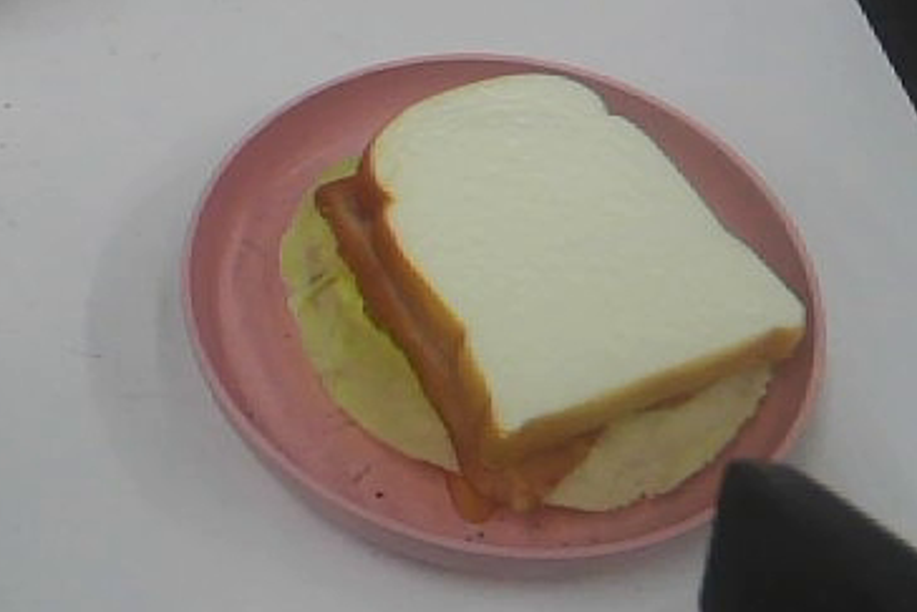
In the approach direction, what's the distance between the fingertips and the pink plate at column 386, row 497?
23.2 centimetres.
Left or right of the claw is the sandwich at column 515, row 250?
Right.
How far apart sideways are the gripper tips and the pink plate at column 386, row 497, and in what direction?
Right by 2.4 centimetres.
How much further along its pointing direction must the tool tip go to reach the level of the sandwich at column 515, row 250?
26.3 centimetres.
